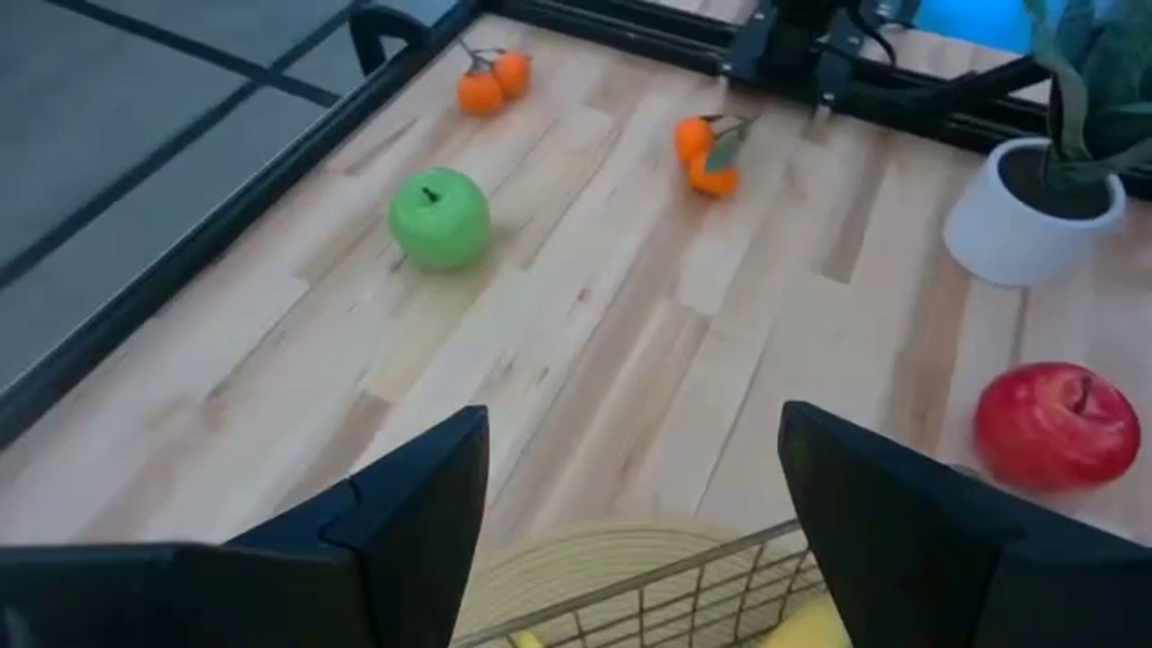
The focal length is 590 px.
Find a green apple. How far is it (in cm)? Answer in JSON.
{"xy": [438, 209], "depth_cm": 44.0}
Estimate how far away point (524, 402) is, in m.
0.425
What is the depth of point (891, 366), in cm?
43.6
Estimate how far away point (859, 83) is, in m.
0.587
